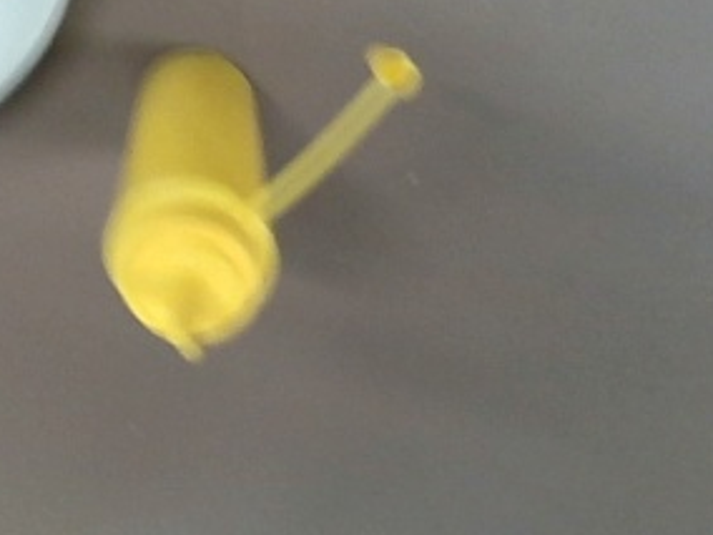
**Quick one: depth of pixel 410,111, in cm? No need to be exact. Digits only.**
41

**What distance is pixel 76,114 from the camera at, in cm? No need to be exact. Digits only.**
39

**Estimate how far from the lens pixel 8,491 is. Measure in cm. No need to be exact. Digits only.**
48

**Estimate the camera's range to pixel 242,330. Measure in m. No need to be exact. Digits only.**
0.45

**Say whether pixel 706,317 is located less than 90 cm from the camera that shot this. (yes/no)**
yes

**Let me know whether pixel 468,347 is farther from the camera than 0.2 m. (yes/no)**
yes

